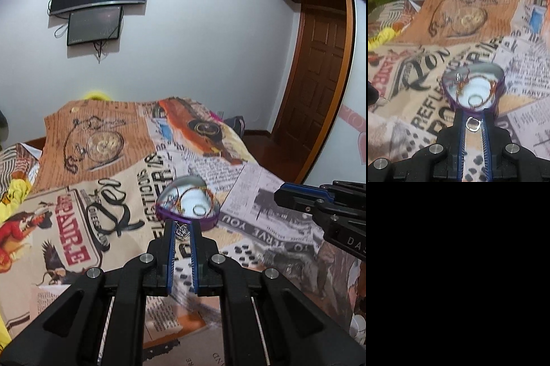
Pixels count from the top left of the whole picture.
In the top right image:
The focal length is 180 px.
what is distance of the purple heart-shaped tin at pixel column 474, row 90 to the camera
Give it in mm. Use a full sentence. The purple heart-shaped tin at pixel column 474, row 90 appears at a camera distance of 271 millimeters.
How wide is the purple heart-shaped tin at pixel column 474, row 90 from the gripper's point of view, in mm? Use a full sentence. The purple heart-shaped tin at pixel column 474, row 90 measures 94 millimeters across.
